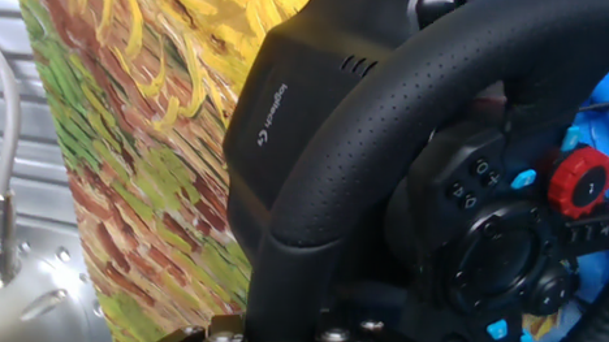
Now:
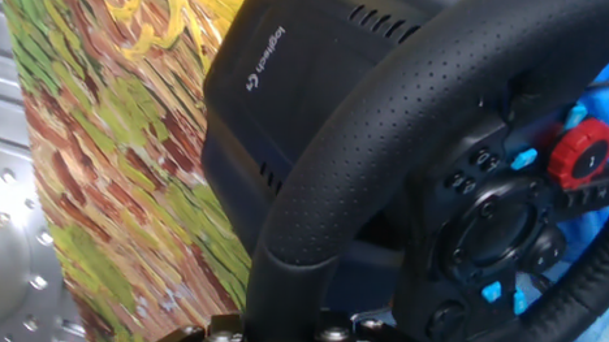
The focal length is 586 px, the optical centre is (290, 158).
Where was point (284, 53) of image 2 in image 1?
[287, 107]
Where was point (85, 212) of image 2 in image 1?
[129, 278]
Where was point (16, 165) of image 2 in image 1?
[69, 243]
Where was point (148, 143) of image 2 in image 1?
[182, 206]
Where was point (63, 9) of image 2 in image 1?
[98, 92]
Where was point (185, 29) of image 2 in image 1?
[207, 97]
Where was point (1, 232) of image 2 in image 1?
[60, 307]
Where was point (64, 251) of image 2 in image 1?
[113, 319]
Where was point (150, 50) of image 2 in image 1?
[177, 119]
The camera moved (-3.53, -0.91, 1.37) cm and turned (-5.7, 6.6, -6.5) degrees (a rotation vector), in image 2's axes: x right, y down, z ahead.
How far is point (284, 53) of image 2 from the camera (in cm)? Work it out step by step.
Same point in image 1: (287, 107)
Lens distortion: small
With the camera's turn undone = (287, 107) rotated by (5.7, -6.6, 6.5) degrees = (228, 43)
Shift in x = 228 − 284 = -56 px
Pixels from centre = 228 − 290 = -62 px
Depth = (focal length × move right − pixels from centre × move ahead) ÷ shift = (586 × (-3.53) − (-62) × 1.37) ÷ (-56) = (-2068.58 − (-84.94)) ÷ (-56) = -1983.64 ÷ (-56) = 35.4 cm
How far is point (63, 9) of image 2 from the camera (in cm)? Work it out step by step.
Same point in image 1: (98, 92)
Lens distortion: small
With the camera's turn undone = (98, 92) rotated by (5.7, -6.6, 6.5) degrees = (28, 1)
Shift in x = 28 − 63 = -35 px
Pixels from centre = 28 − 290 = -262 px
Depth = (focal length × move right − pixels from centre × move ahead) ÷ shift = (586 × (-3.53) − (-262) × 1.37) ÷ (-35) = (-2068.58 − (-358.94)) ÷ (-35) = -1709.64 ÷ (-35) = 48.8 cm
